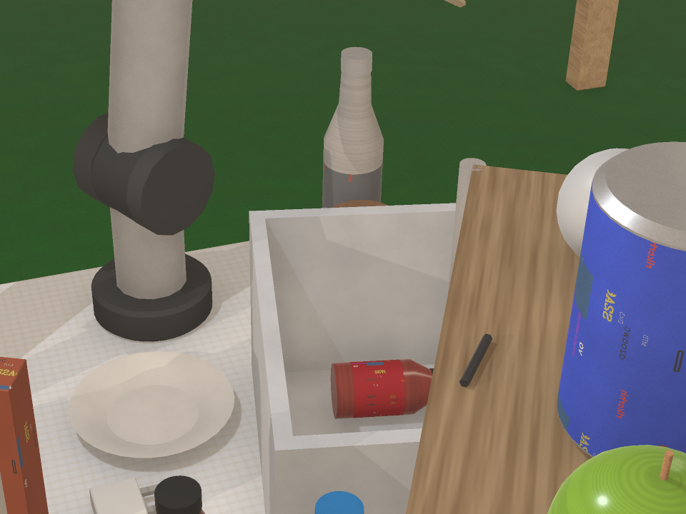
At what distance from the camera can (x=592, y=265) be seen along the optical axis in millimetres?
439

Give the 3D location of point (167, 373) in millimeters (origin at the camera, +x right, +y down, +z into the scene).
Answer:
(-159, 106, 1113)

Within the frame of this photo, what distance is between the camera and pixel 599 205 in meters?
0.427

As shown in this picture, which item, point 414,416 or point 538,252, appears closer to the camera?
point 538,252

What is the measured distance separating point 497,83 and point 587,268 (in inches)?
118.59

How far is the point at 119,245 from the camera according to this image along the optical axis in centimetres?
114.2

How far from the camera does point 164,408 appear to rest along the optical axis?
1.081 meters

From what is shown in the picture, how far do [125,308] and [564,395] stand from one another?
28.89 inches

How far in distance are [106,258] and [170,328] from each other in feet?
4.913

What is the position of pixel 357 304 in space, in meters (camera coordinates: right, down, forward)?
(0.013, 0.042, 1.097)

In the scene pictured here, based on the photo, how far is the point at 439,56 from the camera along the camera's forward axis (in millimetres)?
3538

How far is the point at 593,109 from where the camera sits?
327.5 centimetres

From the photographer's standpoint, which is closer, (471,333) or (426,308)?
(471,333)

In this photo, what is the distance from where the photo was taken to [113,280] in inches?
46.83

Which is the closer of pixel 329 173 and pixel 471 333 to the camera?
pixel 471 333

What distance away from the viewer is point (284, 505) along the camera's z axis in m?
0.825

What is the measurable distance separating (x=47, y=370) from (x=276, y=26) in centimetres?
267.7
